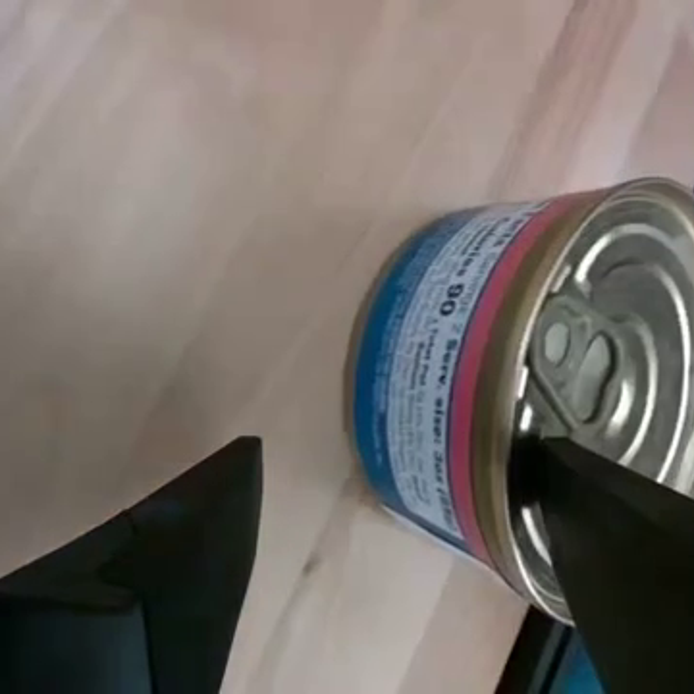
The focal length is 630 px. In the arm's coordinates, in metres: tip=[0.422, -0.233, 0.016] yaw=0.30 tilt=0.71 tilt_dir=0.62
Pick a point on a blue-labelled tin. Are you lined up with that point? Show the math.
Blue-labelled tin: at (548, 376)
Spot straight below the gripper: (304, 436)
Offset right in the image ≈ 0.021 m
Offset up in the image ≈ 0.014 m
Image right, in the arm's axes = (cos(yaw), sin(yaw)) = (cos(0.30), sin(0.30)) = (0.955, 0.296)
Image up, in the arm's axes = (-sin(yaw), cos(yaw)) = (-0.296, 0.955)
Move = offset right × image right + offset up × image up = 0.021 × (0.955, 0.296) + 0.014 × (-0.296, 0.955) = (0.016, 0.020) m
New position = tip + move = (0.422, -0.233) + (0.016, 0.020) = (0.438, -0.213) m
Distance to move = √(0.016² + 0.020²) = 0.026 m
Lined up (within 0.02 m)? 0.026 ≥ 0.02, so no
